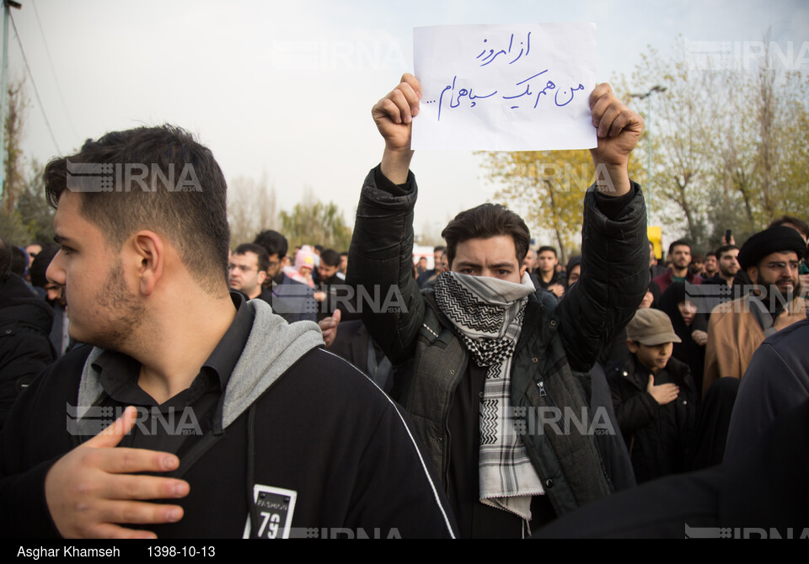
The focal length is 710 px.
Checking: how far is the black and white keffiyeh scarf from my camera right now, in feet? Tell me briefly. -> Close to 4.4 feet.
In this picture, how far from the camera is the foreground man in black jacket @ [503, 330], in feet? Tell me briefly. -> Approximately 4.4 feet.
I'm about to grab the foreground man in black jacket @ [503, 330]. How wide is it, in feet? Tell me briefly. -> Something like 1.5 feet.
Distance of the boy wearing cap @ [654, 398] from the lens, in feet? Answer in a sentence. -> The depth is 6.4 feet.
